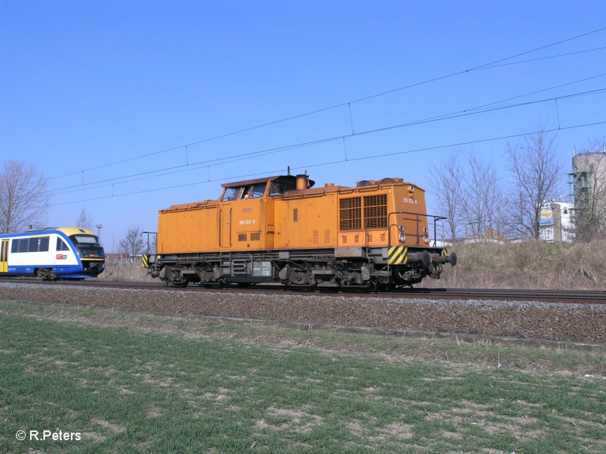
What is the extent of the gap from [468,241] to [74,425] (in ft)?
82.7

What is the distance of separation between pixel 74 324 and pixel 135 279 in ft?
68.5

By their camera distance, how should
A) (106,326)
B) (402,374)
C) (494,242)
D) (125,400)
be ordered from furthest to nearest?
(494,242) > (106,326) > (402,374) > (125,400)

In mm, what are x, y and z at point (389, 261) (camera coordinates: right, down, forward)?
(2408, 961, 13875)

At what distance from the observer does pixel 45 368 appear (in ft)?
23.0

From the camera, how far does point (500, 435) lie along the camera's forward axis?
4.39 metres

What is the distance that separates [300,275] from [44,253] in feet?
63.3

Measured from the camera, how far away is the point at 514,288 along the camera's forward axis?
64.5 ft

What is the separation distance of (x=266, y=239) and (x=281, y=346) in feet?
27.6

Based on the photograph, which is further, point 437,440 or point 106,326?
point 106,326

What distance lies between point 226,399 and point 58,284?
2062 cm

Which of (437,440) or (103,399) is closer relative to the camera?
(437,440)

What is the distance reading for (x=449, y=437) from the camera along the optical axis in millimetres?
4359

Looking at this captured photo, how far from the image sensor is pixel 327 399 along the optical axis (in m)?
5.37

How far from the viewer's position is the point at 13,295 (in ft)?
60.1

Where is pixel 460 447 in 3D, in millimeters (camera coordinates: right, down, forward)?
(1311, 1832, 4152)

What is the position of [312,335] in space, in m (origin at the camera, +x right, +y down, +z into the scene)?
(0.18, 2.03, 9.35)

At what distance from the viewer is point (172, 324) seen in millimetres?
11305

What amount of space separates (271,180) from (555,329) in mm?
11084

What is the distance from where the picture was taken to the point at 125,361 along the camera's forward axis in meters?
7.34

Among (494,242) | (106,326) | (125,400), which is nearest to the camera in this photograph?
(125,400)

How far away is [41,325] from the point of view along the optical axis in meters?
11.2
